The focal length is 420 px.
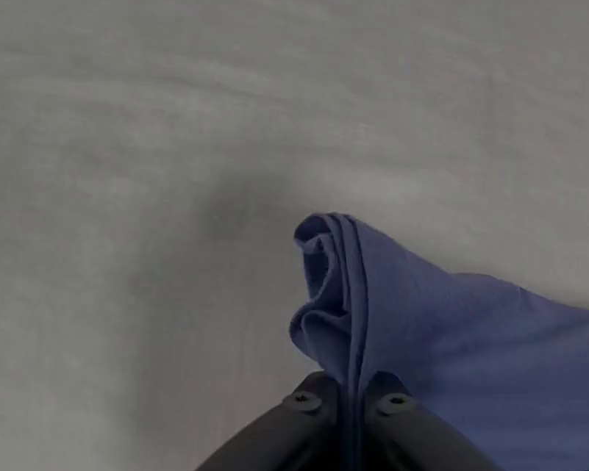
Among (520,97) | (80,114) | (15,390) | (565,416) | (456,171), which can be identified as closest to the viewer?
(15,390)

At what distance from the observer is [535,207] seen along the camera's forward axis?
0.262m

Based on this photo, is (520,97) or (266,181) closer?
(266,181)

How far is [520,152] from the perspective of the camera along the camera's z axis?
0.919 feet

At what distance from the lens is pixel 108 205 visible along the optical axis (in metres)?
0.215

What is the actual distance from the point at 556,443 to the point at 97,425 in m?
0.247

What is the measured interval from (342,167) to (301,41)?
111 mm

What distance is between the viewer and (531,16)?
0.370 m

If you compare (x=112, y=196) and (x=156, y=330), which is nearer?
(x=156, y=330)

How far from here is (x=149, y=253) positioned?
0.210m

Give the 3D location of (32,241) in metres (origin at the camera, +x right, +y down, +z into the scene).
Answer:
(-0.142, 0.006, 0.200)

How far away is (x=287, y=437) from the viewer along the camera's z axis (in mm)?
82

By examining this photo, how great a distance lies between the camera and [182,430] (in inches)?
7.10

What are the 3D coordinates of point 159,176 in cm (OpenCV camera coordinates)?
(-7.6, -3.2, 22.7)

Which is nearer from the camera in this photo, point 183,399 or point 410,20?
point 183,399

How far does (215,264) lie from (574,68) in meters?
0.405

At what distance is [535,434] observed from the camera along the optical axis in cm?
19.5

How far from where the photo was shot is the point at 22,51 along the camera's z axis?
0.799 feet

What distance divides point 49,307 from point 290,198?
14.3 cm

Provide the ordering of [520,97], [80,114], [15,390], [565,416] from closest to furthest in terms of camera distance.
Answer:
[15,390], [565,416], [80,114], [520,97]

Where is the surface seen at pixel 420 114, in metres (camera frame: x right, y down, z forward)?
(0.088, -0.086, 0.276)

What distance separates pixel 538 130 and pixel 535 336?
0.182 metres

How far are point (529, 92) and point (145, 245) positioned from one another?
1.077 feet
